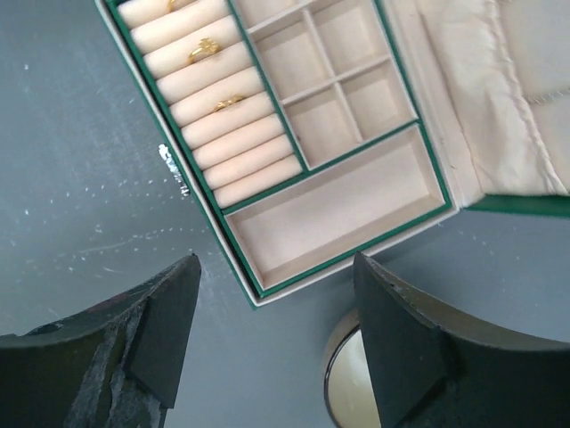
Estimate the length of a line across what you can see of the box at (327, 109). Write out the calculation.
True size ≈ 20.4 cm
Endpoints: (172, 154), (500, 60)
Size in the image = √((500 − 172)² + (154 − 60)²) = 341 px
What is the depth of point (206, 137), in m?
0.229
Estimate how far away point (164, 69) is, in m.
0.218
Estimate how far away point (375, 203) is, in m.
0.273
